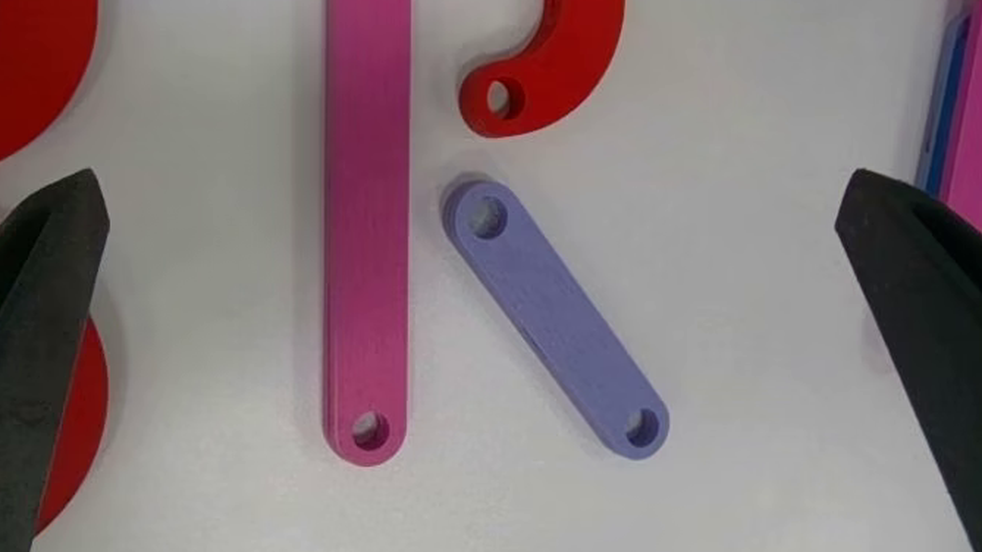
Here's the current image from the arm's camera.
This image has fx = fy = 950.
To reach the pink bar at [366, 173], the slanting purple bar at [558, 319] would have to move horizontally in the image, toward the left.
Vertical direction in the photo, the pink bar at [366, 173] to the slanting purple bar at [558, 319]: down.
